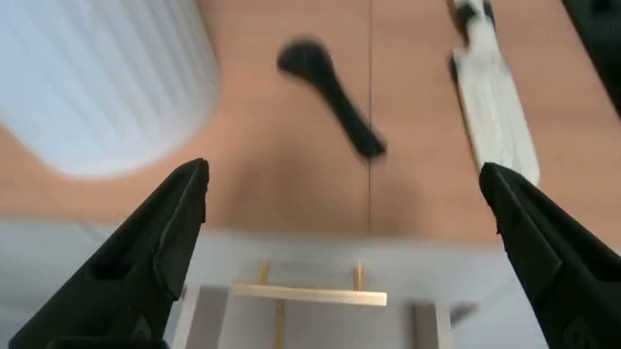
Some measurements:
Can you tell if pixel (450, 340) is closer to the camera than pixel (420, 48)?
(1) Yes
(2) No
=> 2
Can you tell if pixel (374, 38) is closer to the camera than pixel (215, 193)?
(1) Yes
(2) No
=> 2
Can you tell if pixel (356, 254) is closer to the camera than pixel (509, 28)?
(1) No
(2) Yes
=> 2
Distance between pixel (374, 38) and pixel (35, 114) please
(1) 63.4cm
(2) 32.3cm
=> 2
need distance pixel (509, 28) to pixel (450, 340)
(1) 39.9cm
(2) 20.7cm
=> 1
